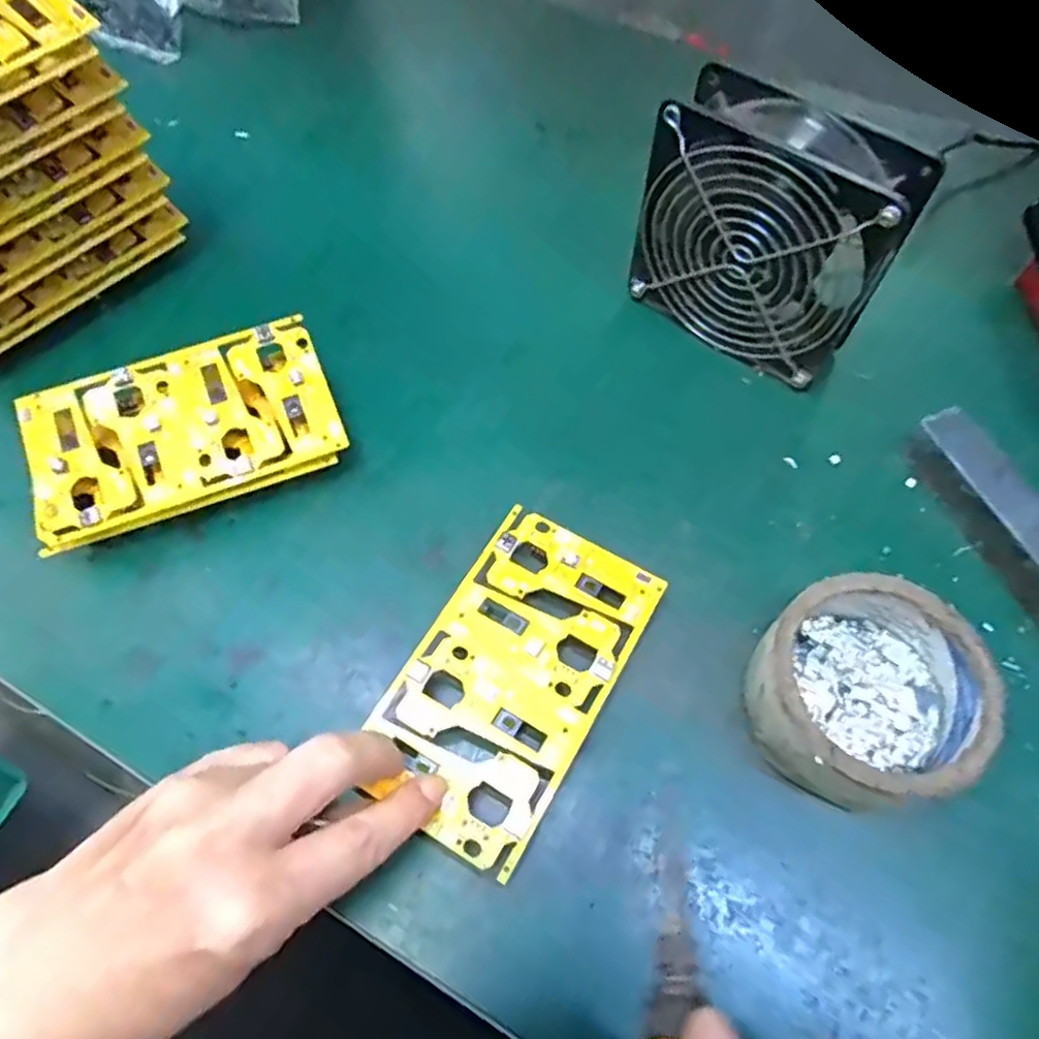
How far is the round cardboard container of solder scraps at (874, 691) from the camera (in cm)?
29.1
